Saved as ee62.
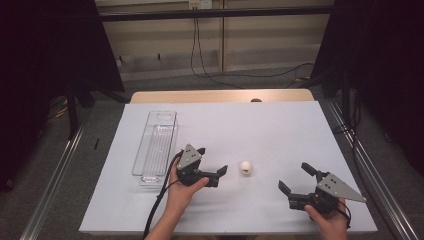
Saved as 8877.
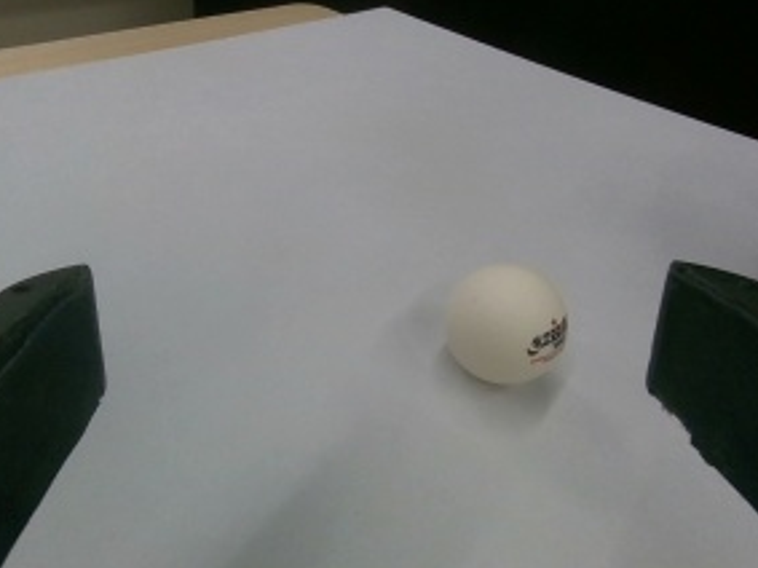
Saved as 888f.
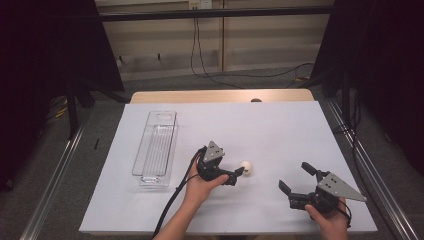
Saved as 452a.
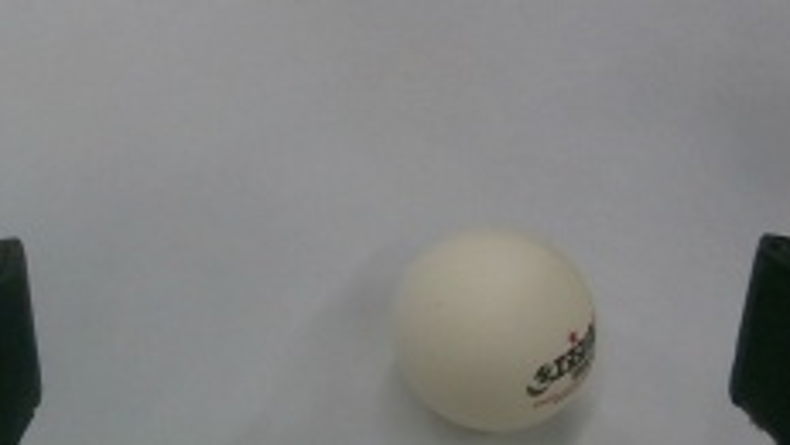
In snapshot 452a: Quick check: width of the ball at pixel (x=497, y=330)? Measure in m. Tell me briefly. I'd estimate 0.036 meters.
